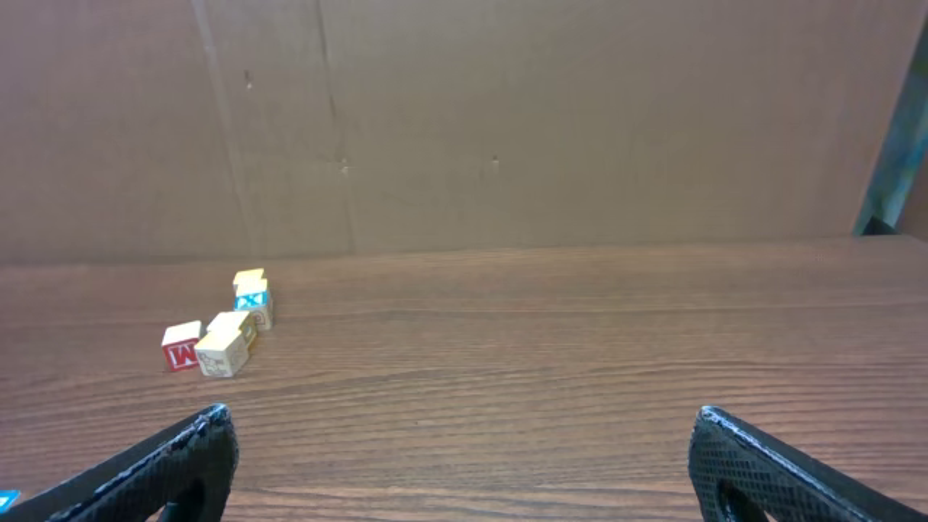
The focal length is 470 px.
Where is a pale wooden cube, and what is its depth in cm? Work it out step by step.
Pixel: (253, 295)
Endpoints: (235, 304), (271, 304)
Apparent size = 271 − 235 = 36 px
Physical size ≈ 3.7 cm
Depth = focal length × physical size ÷ apparent size = 470 × 3.7 ÷ 36 = 48.3 cm
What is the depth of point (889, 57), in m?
0.518
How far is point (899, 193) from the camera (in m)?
0.581
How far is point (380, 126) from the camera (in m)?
0.576
